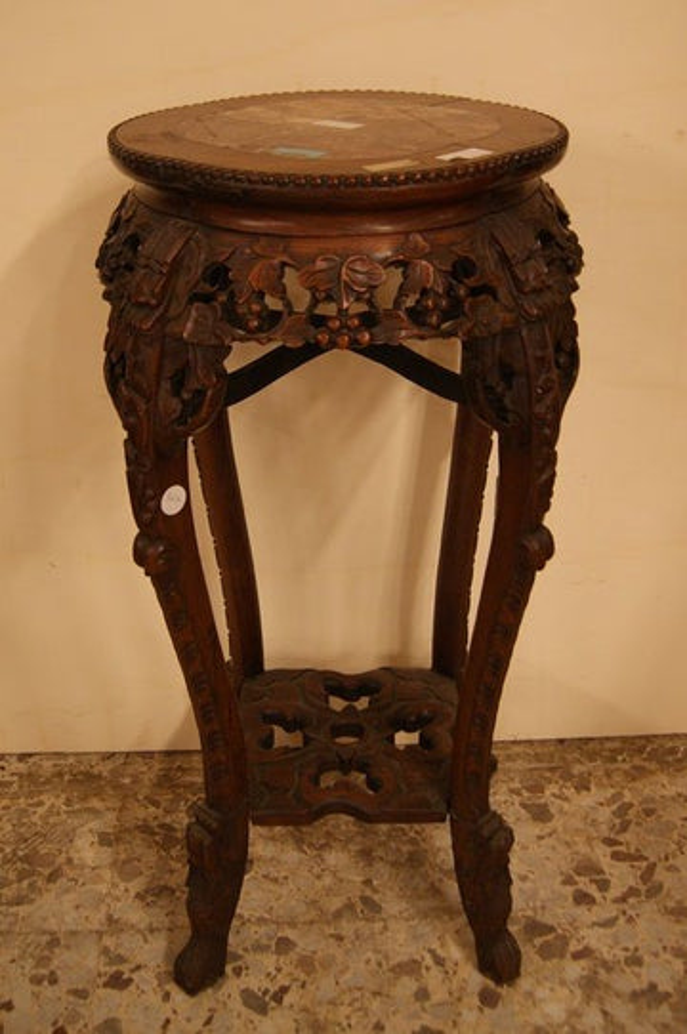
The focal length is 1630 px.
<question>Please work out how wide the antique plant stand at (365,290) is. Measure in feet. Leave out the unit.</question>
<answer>1.2</answer>
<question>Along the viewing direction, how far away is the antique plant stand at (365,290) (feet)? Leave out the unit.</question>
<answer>4.4</answer>
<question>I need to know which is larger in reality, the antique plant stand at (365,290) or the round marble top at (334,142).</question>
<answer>antique plant stand</answer>
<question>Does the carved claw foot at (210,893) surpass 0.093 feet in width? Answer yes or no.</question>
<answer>Yes.</answer>
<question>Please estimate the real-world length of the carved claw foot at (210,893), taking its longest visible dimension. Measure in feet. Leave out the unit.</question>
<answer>0.6</answer>
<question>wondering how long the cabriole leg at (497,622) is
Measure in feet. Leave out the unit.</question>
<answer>2.0</answer>
